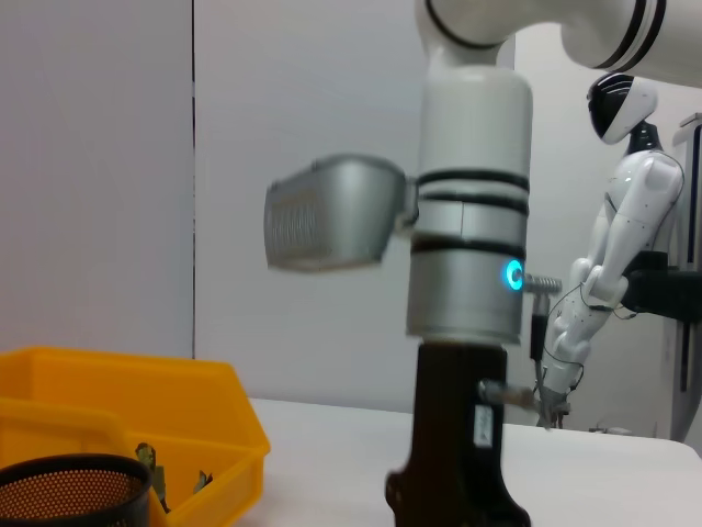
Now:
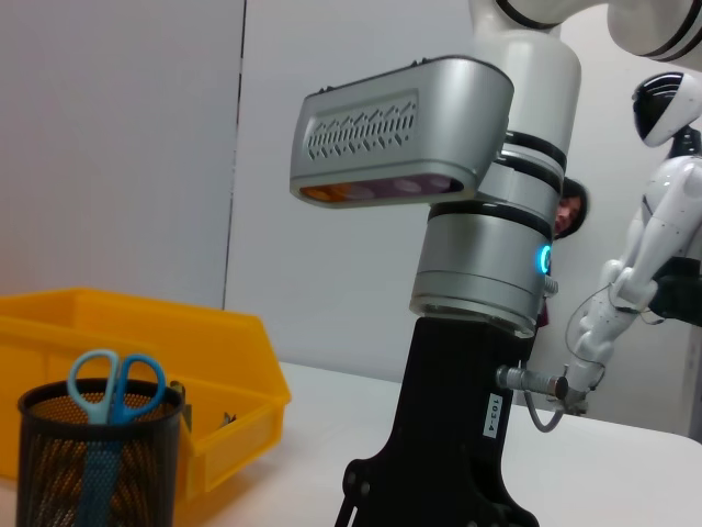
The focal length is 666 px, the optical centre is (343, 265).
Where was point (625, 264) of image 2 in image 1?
[594, 262]
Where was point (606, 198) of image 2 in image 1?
[569, 197]
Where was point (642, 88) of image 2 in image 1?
[596, 87]
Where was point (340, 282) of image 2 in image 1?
[313, 311]
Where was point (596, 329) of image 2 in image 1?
[571, 330]
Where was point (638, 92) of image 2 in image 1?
[593, 92]
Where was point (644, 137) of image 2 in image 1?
[602, 136]
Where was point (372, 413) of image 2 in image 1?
[357, 448]
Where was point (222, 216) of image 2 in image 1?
[184, 252]
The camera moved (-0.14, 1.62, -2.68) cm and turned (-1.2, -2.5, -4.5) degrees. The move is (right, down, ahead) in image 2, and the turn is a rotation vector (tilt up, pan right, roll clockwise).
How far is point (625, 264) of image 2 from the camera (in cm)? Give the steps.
Same point in image 1: (594, 262)
Lens distortion: small
Corrected for the turn = (594, 262) rotated by (1.2, 2.5, 4.5) degrees = (628, 269)
Disparity in y = 269 - 264 = 5 px, too small to triangulate
Estimated depth ≈ 199.6 cm
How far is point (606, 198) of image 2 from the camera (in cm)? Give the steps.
Same point in image 1: (569, 197)
Lens distortion: small
Corrected for the turn = (569, 197) rotated by (1.2, 2.5, 4.5) degrees = (608, 201)
Disparity in y = 201 - 198 = 3 px, too small to triangulate
Estimated depth ≈ 235.5 cm
